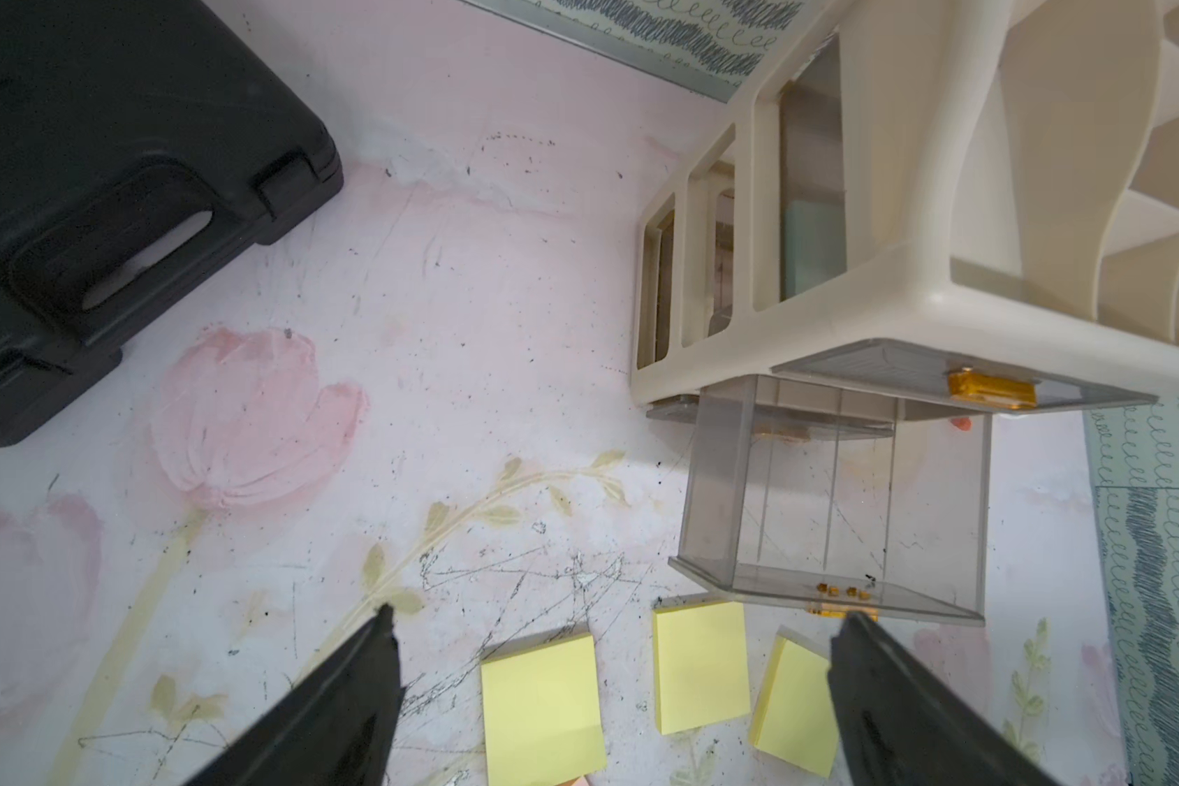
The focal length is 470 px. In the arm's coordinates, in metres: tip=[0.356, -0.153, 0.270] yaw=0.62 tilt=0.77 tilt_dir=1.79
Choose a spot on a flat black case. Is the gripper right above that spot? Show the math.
Flat black case: pixel (103, 172)
Going straight down, the gripper lands at: (488, 537)
Gap right in the image ≈ -0.203 m
Gap up in the image ≈ 0.174 m
Image right, in the arm's axes = (cos(yaw), sin(yaw)) = (cos(0.62), sin(0.62)) = (0.814, 0.581)
Image up, in the arm's axes = (-sin(yaw), cos(yaw)) = (-0.581, 0.814)
Move = gap right * image right + gap up * image up = -0.203 * (0.814, 0.581) + 0.174 * (-0.581, 0.814) = (-0.266, 0.024) m
New position = tip + move = (0.356, -0.153) + (-0.266, 0.024) = (0.090, -0.129) m
Length of the move = sqrt((-0.266)^2 + 0.024^2) = 0.267 m
Lined up (within 0.02 m)? 0.267 >= 0.02, so no
